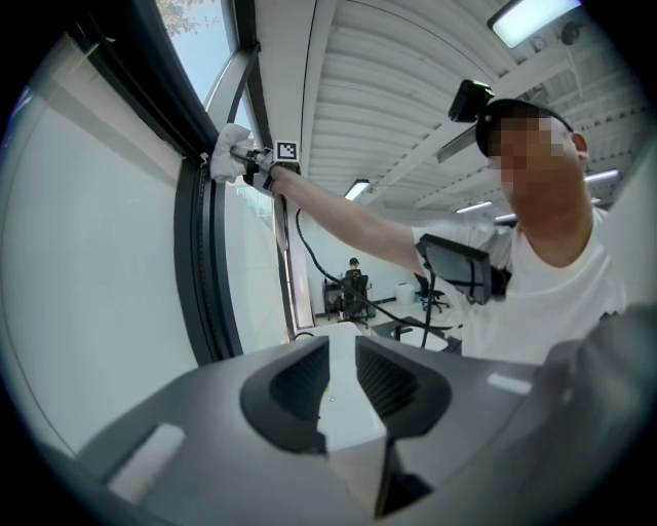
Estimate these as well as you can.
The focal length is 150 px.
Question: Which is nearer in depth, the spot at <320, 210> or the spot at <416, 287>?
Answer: spot at <320, 210>

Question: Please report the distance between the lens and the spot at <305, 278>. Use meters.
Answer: 2.37

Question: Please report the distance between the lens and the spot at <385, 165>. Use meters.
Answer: 2.00

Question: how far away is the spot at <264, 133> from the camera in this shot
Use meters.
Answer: 1.01

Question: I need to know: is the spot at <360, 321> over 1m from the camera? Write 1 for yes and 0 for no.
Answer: 1

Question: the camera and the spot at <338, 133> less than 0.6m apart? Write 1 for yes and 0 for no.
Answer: 0

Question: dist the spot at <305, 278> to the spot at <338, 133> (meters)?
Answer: 1.98

